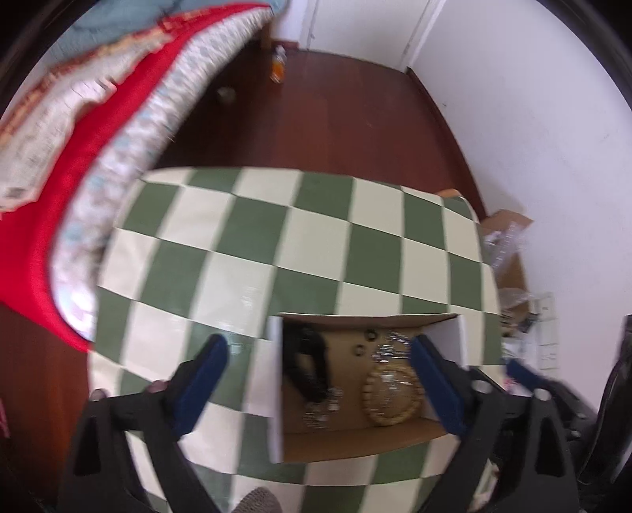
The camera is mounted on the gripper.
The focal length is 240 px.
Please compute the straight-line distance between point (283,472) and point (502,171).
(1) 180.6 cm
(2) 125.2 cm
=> 2
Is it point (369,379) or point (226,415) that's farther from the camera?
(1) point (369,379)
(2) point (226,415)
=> 1
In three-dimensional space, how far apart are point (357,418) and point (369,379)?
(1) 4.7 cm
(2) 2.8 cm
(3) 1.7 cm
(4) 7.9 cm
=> 1
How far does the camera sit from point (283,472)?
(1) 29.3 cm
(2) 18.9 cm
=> 2
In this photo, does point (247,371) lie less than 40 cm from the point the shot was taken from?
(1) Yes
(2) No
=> 1
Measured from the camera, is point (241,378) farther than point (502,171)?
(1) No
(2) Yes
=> 1
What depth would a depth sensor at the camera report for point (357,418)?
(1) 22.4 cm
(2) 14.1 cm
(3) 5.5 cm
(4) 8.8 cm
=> 1
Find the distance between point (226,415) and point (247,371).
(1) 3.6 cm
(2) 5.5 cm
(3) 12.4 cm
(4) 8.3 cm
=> 2
